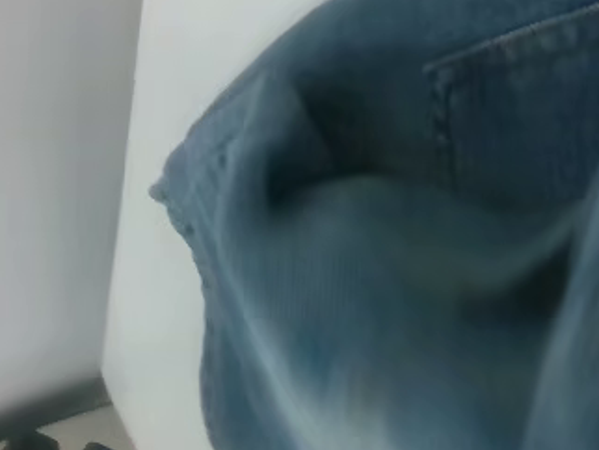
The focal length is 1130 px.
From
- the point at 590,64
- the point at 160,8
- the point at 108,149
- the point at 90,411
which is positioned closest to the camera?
the point at 590,64

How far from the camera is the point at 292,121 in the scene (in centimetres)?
33.4

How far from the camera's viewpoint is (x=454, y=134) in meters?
0.305

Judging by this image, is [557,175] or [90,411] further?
[90,411]

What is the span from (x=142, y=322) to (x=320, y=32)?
0.522 m

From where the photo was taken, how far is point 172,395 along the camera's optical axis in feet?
2.696

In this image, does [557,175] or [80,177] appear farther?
[80,177]

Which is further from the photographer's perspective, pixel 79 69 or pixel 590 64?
pixel 79 69

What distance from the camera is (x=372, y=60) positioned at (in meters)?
0.323

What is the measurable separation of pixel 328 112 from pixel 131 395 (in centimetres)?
67.0

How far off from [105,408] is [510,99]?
3.099 ft

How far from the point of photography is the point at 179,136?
60.3cm

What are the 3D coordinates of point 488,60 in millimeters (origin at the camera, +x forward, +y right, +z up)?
(288, 48, 42)

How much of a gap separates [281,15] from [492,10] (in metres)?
0.169

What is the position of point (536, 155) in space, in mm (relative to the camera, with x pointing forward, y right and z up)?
(282, 59, 17)

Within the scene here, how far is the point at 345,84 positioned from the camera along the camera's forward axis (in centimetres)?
33.3

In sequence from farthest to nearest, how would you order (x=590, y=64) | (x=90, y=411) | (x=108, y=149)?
(x=90, y=411)
(x=108, y=149)
(x=590, y=64)

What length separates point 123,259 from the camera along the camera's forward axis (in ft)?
2.687

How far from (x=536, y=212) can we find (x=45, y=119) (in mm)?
491

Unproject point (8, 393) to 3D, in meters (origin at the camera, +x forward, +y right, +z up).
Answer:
(1.069, -0.272, -0.158)

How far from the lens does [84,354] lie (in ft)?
3.517

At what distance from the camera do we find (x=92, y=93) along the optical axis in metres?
0.720

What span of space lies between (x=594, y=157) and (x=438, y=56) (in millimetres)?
57
